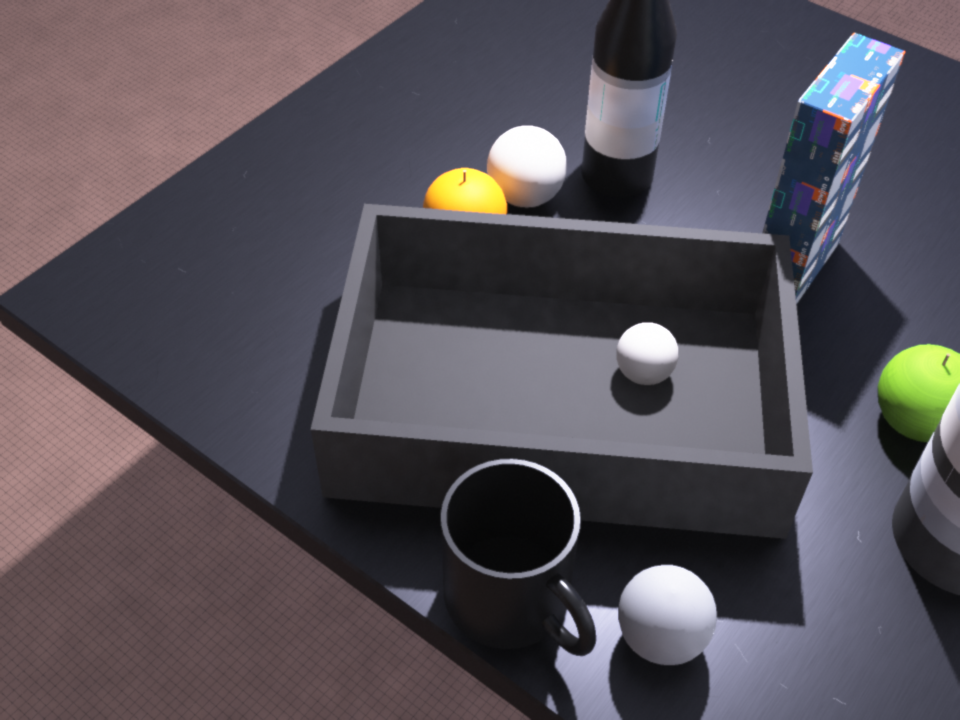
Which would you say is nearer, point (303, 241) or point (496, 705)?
point (303, 241)

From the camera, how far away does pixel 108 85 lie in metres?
2.002

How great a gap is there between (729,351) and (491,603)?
11.49 inches

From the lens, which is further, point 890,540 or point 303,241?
point 303,241

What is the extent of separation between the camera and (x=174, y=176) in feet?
3.139

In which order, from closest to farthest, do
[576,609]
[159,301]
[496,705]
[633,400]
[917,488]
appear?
[576,609]
[917,488]
[633,400]
[159,301]
[496,705]

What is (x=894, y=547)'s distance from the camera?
739mm

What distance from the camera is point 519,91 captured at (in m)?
1.032

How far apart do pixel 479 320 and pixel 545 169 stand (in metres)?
0.133

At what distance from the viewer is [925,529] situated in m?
0.704

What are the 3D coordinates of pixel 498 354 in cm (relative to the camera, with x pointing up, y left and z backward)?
(0.4, -1.3, -83.4)

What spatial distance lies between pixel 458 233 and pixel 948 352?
1.118 feet

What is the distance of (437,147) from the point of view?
98.3 centimetres

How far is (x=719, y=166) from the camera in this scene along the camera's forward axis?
97.1 centimetres

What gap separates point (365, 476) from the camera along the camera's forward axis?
2.414 ft

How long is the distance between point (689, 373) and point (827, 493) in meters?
0.127

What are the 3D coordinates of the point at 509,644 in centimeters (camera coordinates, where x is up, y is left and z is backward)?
(-16.8, -1.7, -68.8)
